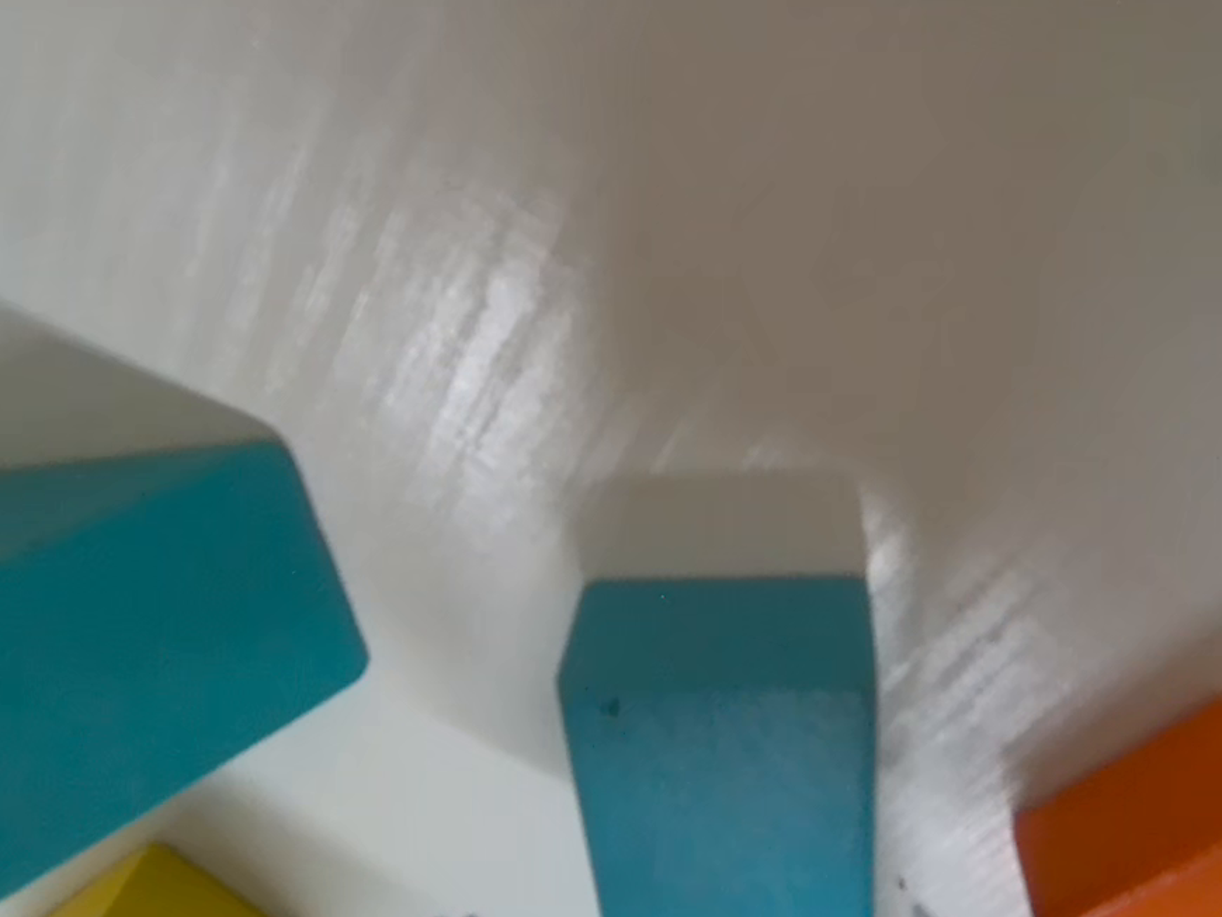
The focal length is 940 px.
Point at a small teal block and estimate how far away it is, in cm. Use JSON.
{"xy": [719, 676], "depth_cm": 8.3}
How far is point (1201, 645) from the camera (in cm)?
9.6
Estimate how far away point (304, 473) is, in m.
0.094
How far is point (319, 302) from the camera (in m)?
0.085
